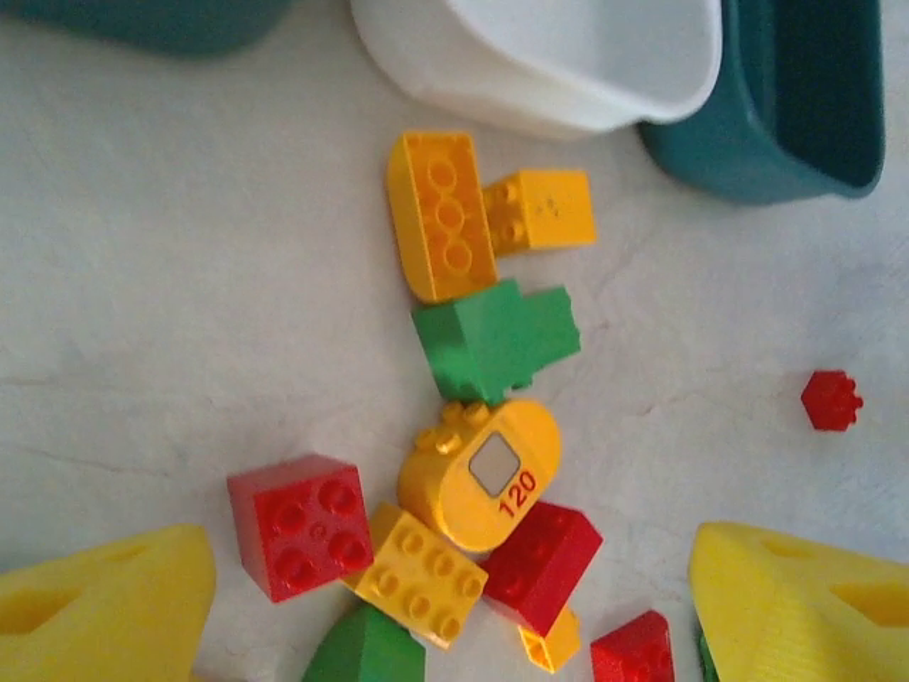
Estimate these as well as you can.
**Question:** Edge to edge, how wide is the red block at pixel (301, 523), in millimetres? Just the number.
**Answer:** 43

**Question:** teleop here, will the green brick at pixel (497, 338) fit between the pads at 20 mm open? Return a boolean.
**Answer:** False

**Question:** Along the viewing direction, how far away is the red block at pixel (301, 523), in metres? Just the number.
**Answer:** 0.157

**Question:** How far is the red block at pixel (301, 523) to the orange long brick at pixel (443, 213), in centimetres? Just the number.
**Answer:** 12.3

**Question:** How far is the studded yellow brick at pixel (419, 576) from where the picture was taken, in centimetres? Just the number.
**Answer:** 19.8

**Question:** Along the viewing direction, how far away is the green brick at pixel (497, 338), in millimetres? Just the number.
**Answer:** 211

